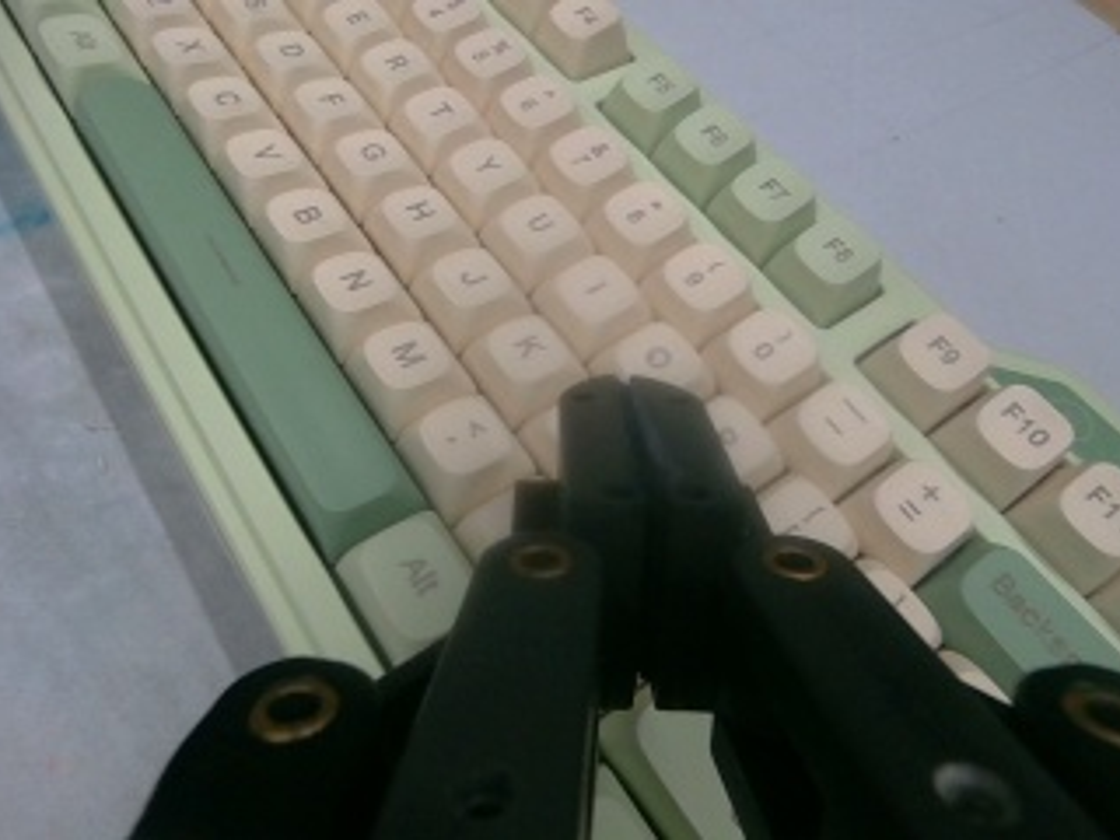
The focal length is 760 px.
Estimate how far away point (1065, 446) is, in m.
0.13
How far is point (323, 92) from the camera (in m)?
0.16
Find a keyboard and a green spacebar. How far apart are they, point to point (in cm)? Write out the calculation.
Keyboard: at (421, 208), depth ≈ 15.0 cm
Green spacebar: at (330, 453), depth ≈ 12.2 cm
Gap in the image plane ≈ 4.8 cm
Depth gap = 15.0 − 12.2 = 2.8 cm
Straight-line distance = √(gap in the image plane² + depth gap²) = √(4.8² + 2.8²) = 5.6 cm
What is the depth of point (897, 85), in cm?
25.9
